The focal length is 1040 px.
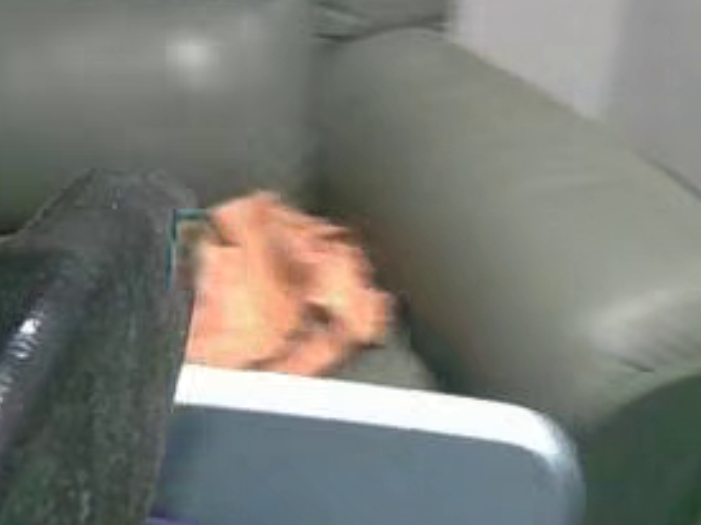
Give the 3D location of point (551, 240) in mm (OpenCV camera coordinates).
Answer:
(160, -18, 820)

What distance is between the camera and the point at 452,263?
2.767ft

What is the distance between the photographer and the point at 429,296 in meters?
0.849

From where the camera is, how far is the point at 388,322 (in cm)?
88.2

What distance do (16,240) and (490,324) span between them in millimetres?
741

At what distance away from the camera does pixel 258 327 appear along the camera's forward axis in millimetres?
867

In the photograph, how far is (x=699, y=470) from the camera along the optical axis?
0.842m

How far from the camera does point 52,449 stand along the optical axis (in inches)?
2.67

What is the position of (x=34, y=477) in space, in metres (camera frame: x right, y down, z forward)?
(-0.019, 0.013, 0.066)

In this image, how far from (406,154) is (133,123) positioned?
26.7 centimetres

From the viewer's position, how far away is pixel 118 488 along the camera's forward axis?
0.082 meters

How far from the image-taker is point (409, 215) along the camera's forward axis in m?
0.888

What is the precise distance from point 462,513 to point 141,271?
1.365ft

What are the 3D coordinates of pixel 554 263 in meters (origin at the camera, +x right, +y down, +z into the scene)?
(0.159, 0.001, 0.808)

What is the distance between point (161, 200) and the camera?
9.3 cm

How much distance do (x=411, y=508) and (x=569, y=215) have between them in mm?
415
